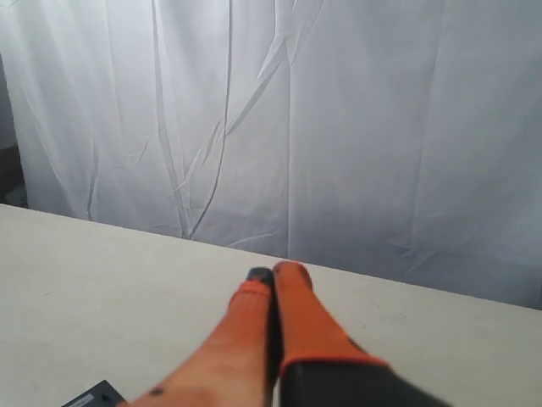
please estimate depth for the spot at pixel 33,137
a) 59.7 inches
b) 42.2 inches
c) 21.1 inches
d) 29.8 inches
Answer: b)
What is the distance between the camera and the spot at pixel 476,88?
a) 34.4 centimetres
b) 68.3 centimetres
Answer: b)
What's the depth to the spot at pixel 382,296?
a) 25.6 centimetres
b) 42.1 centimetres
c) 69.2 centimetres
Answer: c)
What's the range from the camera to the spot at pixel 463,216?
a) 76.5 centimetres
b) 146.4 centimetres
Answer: a)
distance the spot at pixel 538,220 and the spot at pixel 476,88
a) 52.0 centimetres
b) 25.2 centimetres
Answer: b)
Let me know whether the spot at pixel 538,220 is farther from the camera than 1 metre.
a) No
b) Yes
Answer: a)
